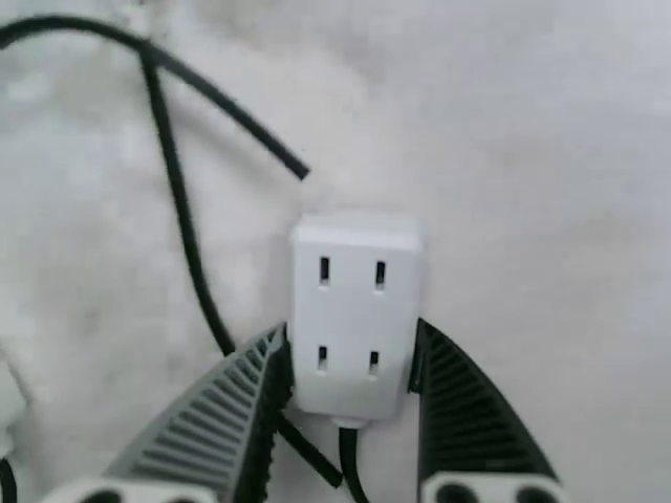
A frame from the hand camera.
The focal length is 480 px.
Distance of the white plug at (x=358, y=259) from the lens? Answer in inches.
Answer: around 3.9 in
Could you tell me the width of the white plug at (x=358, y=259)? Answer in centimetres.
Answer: around 2.8 cm
